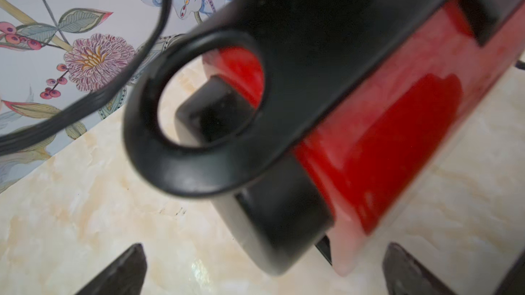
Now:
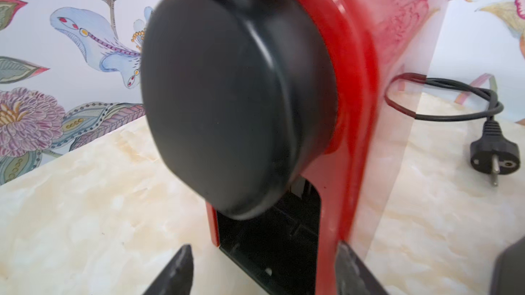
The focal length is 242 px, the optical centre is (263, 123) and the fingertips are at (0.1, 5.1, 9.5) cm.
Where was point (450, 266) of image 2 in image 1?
[485, 227]
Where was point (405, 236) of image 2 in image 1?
[445, 193]
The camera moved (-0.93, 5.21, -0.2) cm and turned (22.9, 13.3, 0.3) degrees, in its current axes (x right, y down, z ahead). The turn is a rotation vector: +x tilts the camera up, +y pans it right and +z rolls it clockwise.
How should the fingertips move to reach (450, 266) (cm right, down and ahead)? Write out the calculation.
Same point in image 1: (485, 227)
Lens distortion: small
With the camera's turn undone = (485, 227) rotated by (-22.9, -13.3, -0.3) degrees = (442, 335)
Disparity in y = 335 − 266 = 69 px
Pixels from centre = 335 − 123 = 212 px
Depth = (focal length × move down − pixels from centre × move ahead) ÷ disparity = (242 × 5.21 − 212 × (-0.2)) ÷ 69 = (1260.82 − (-42.4)) ÷ 69 = 1303.22 ÷ 69 = 18.9 cm
Right of the camera ≈ 14.6 cm
Down from the camera ≈ 10.5 cm
From the fingertips = (right, down, depth) − fingertips = (14.6, 10.5, 18.9) − (0.1, 5.1, 9.5) = (14.5, 5.4, 9.4) cm
Between the fingers? no
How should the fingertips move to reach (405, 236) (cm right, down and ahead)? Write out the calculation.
Same point in image 1: (445, 193)
Lens distortion: small
With the camera's turn undone = (445, 193) rotated by (-22.9, -13.3, -0.3) degrees = (396, 297)
Disparity in y = 297 − 236 = 61 px
Pixels from centre = 297 − 123 = 174 px
Depth = (focal length × move down − pixels from centre × move ahead) ÷ disparity = (242 × 5.21 − 174 × (-0.2)) ÷ 61 = (1260.82 − (-34.8)) ÷ 61 = 1295.62 ÷ 61 = 21.2 cm
Right of the camera ≈ 12.5 cm
Down from the camera ≈ 9.2 cm
From the fingertips = (right, down, depth) − fingertips = (12.5, 9.2, 21.2) − (0.1, 5.1, 9.5) = (12.4, 4.1, 11.7) cm
Between the fingers? no
